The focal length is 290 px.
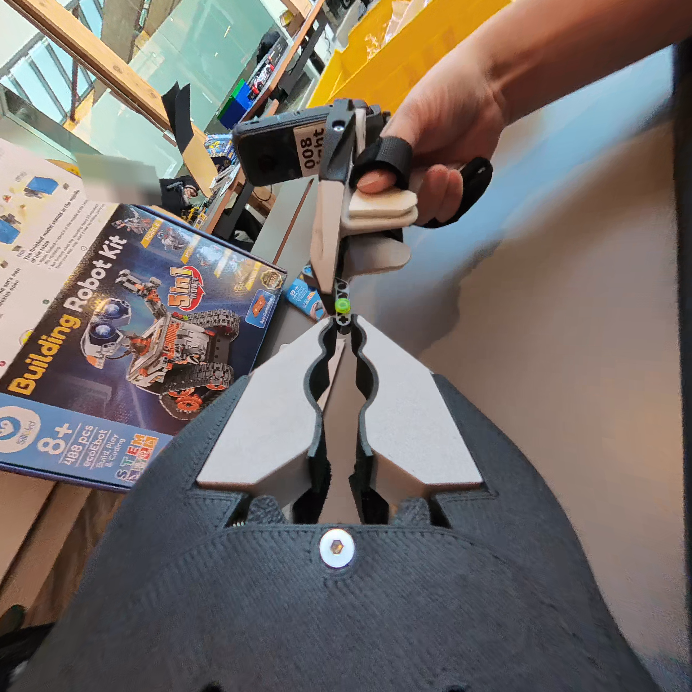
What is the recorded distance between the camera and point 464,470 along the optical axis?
0.067 m

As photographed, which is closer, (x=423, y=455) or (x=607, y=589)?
(x=423, y=455)

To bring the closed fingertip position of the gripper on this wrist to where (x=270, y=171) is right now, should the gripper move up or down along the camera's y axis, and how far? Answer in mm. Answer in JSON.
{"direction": "up", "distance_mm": 134}

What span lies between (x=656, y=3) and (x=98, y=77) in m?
3.601

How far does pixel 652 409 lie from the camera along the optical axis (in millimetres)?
135

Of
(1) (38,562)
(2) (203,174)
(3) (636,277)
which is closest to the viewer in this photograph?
(3) (636,277)

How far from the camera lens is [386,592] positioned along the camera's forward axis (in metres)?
0.045

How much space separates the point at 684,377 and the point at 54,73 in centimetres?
543.8

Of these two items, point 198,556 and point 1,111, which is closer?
point 198,556

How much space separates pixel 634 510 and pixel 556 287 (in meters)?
0.126

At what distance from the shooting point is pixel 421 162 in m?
0.206

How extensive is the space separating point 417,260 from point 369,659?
0.945 feet

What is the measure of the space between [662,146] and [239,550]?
298mm

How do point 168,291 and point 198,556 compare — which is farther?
point 168,291

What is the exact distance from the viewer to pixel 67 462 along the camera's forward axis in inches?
11.58

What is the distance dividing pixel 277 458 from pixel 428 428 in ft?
0.129

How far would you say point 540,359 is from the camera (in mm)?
176

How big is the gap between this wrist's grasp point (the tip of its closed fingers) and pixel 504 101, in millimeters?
188

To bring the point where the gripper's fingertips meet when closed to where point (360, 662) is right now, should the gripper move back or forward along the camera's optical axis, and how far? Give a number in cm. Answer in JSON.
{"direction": "back", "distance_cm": 11.4}

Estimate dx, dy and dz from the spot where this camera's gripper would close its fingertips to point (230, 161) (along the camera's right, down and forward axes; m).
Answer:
(-0.793, -1.255, 1.842)

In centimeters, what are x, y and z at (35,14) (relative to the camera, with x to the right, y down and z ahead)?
(-214.3, -228.3, 200.2)

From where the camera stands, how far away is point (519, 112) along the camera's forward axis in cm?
20.4

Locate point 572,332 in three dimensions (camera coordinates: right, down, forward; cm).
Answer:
(13.3, -0.8, 17.0)

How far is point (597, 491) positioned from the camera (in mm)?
136

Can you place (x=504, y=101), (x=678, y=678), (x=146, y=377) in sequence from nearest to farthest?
(x=678, y=678), (x=504, y=101), (x=146, y=377)

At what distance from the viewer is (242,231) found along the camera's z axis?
222.7 centimetres

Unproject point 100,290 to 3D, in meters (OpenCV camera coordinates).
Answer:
(-0.284, -0.064, 0.336)
